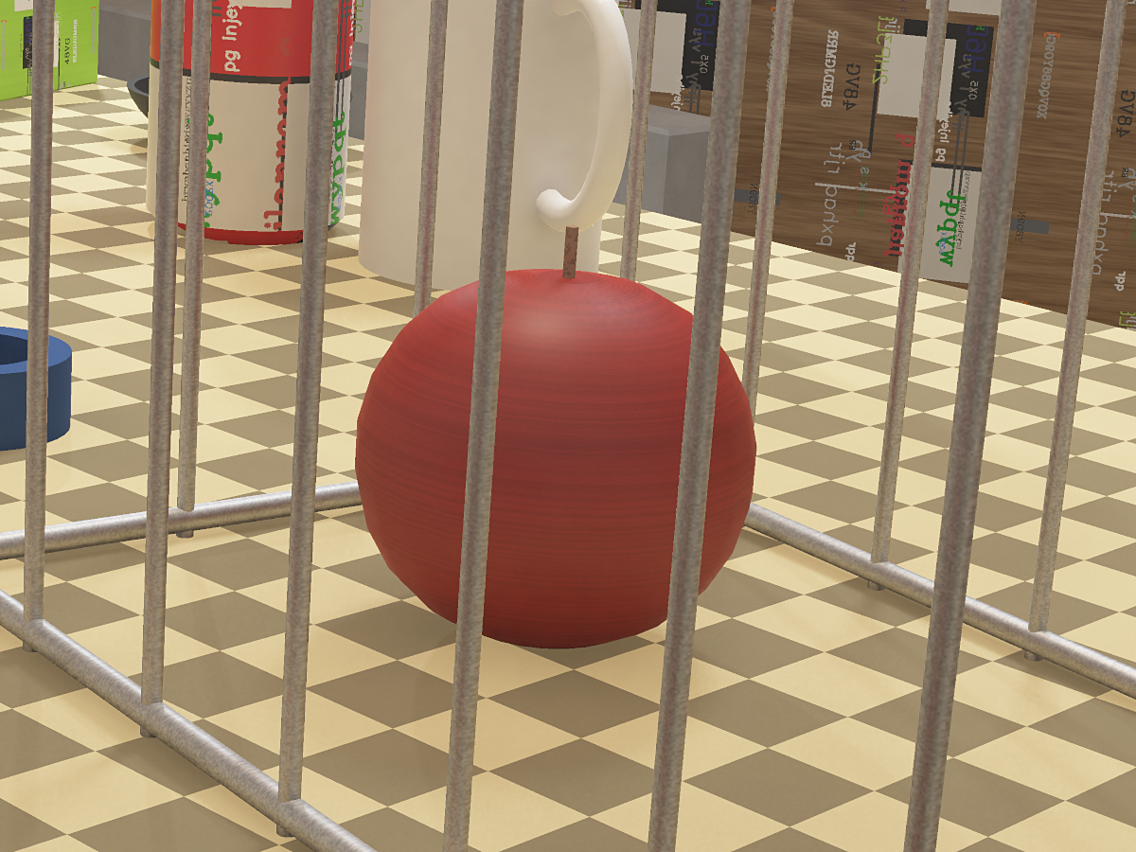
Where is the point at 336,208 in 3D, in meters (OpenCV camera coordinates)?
(-0.076, -0.072, 0.883)

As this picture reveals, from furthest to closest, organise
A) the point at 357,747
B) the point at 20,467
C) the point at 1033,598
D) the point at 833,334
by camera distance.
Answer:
1. the point at 833,334
2. the point at 20,467
3. the point at 1033,598
4. the point at 357,747

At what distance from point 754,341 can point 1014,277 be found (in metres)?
2.587

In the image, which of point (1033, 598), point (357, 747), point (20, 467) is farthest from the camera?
point (20, 467)

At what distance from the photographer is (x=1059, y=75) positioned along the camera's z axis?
3.075 meters

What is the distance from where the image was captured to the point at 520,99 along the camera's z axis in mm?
813

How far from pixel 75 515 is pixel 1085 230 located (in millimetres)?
230

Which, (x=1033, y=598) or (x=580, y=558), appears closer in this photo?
(x=580, y=558)

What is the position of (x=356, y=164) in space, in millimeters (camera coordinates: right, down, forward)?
(-81, -100, 1019)

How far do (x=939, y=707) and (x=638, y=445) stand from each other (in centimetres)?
18.9

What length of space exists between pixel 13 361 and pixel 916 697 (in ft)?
0.853

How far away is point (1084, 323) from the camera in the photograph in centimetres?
52.9

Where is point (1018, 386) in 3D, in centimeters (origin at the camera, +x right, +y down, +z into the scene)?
(12.9, -1.1, 76.4)

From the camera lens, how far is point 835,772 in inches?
19.11

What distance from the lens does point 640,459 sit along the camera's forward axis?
19.65 inches

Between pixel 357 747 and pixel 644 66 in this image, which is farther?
pixel 644 66

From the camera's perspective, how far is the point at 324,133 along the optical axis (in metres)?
0.410

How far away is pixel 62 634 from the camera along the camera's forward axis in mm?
505

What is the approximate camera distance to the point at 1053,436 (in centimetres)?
53.7

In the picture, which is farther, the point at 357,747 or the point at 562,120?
the point at 562,120

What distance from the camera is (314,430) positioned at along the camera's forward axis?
424mm

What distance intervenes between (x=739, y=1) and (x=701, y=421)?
54 mm

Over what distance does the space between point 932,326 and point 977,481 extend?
527 millimetres
